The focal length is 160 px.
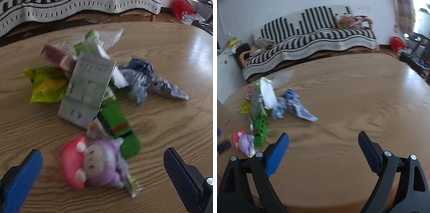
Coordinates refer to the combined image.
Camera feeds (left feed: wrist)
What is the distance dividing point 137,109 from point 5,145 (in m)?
0.218

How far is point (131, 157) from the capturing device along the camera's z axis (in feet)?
0.672

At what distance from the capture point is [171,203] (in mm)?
164

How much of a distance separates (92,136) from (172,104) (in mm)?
160

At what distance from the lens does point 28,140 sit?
0.209 meters

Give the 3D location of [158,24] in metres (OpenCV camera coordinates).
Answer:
(0.195, -0.305, 0.509)

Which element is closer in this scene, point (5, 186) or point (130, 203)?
point (5, 186)

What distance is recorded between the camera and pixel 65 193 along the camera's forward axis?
16.9 cm

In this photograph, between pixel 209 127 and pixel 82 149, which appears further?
pixel 209 127

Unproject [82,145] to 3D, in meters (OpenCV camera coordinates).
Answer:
(-0.026, 0.044, 0.172)

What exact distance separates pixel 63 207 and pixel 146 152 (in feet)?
0.441

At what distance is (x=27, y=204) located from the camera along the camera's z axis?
15.3cm

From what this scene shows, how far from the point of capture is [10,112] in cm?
23.6

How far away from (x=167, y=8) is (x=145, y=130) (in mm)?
2446

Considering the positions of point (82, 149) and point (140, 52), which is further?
point (140, 52)

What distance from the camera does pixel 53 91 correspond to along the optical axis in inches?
9.27

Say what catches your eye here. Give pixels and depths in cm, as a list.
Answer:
- grey-and-white packet (88,88): 22.0 cm
- pink-and-purple plush toy (90,166): 16.0 cm
- green carton (119,127): 20.5 cm
- crumpled blue-and-white wrapper (147,81): 26.2 cm
- dark red box (59,56): 20.9 cm
- yellow-green wrapper (46,84): 22.8 cm

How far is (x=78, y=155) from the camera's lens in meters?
0.163
